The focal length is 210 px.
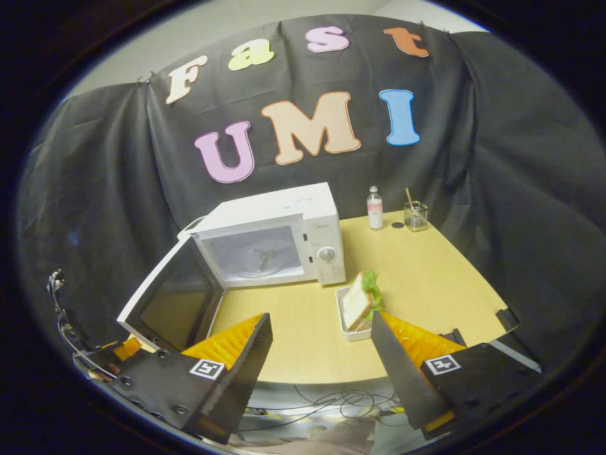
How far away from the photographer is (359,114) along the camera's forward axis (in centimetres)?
67.2

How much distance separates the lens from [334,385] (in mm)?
276

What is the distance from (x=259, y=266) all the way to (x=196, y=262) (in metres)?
0.217

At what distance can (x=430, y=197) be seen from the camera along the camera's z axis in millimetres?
835

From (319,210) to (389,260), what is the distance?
1.031 feet

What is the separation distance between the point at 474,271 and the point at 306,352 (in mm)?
540

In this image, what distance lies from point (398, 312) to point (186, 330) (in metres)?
0.530

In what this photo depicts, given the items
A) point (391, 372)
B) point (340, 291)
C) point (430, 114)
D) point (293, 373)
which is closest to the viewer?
point (391, 372)

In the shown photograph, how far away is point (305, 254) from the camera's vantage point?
0.542 meters

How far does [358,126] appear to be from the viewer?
2.299 feet

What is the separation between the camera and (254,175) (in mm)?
857

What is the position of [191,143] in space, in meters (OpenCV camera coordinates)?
(-0.542, -0.458, 0.788)

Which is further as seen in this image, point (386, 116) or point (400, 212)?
point (400, 212)

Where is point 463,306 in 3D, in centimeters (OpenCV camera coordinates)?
(39.2, 22.2, 34.7)

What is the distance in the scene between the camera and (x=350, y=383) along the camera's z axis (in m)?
0.273

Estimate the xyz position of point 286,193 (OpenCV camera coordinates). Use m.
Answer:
(-0.057, -0.128, 0.671)

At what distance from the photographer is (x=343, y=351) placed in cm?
35.5

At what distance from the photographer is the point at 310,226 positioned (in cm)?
46.7

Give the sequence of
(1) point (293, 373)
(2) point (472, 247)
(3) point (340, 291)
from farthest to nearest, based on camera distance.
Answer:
(2) point (472, 247) > (3) point (340, 291) > (1) point (293, 373)

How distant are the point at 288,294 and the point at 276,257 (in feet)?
0.552

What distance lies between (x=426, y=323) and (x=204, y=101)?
1.217 m

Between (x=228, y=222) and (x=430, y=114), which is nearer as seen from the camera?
(x=228, y=222)

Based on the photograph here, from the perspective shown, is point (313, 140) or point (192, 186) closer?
point (313, 140)
